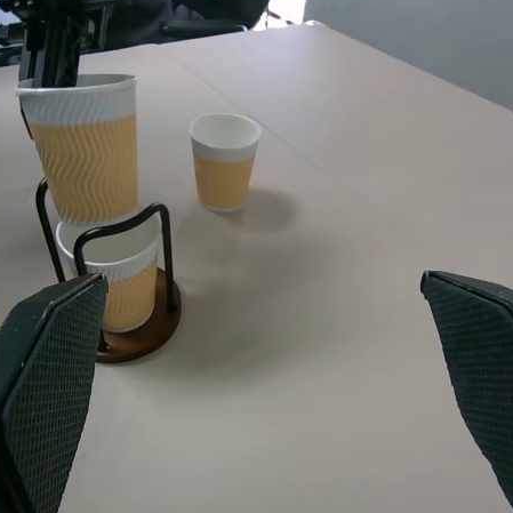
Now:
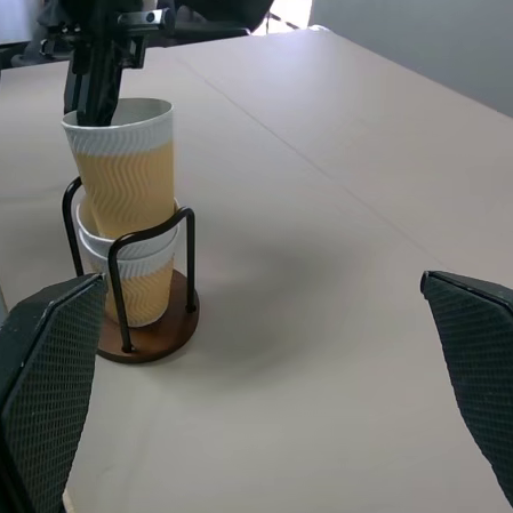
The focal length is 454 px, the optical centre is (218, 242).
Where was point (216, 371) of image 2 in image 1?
[197, 371]
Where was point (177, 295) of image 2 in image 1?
[160, 293]
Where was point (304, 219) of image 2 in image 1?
[293, 216]
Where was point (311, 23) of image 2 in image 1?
[306, 18]
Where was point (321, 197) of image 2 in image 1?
[312, 192]
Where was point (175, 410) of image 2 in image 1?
[153, 411]
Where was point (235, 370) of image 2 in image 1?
[217, 369]
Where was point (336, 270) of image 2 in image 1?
[324, 266]
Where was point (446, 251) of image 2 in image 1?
[438, 247]
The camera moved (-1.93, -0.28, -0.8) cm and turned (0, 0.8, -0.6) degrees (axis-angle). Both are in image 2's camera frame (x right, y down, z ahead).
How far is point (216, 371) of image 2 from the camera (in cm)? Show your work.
Same point in image 1: (197, 371)
Lens distortion: small
Corrected for the turn = (197, 371) rotated by (0, -0.8, 0.6) degrees = (189, 371)
Disparity in x = 189 - 216 = -27 px
Pixels from centre = 189 - 218 = -29 px
Depth = (focal length * move right - pixels from centre * move ahead) / disparity = (454 * (-1.93) - (-29) * (-0.8)) / (-27) = (-876.22 - 23.2) / (-27) = -899.42 / (-27) = 33.3 cm
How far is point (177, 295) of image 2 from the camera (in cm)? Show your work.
Same point in image 1: (160, 293)
Lens distortion: small
Corrected for the turn = (160, 293) rotated by (0, -0.8, 0.6) degrees = (153, 292)
Disparity in x = 153 - 177 = -24 px
Pixels from centre = 153 - 218 = -65 px
Depth = (focal length * move right - pixels from centre * move ahead) / disparity = (454 * (-1.93) - (-65) * (-0.8)) / (-24) = (-876.22 - 52) / (-24) = -928.22 / (-24) = 38.7 cm
